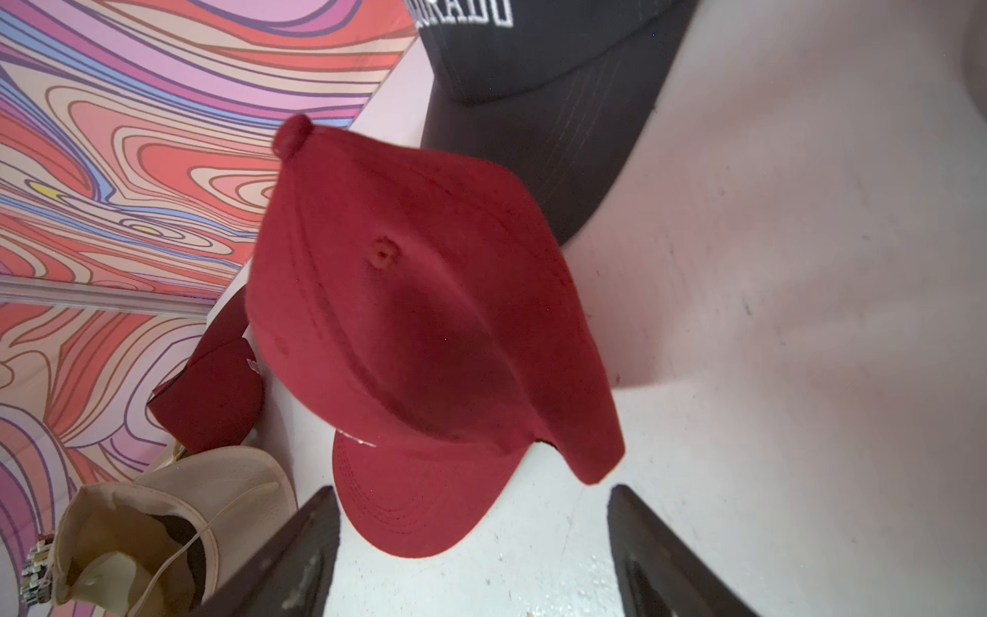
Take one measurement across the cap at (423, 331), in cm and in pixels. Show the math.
Real size: about 17.2 cm
Edges: (331, 128), (497, 495)
Size in pixels = sqrt((497 - 331)^2 + (495 - 128)^2) = 403 px
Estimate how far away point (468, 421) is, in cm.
11.9
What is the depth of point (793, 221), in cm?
11.6
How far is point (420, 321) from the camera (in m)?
0.101
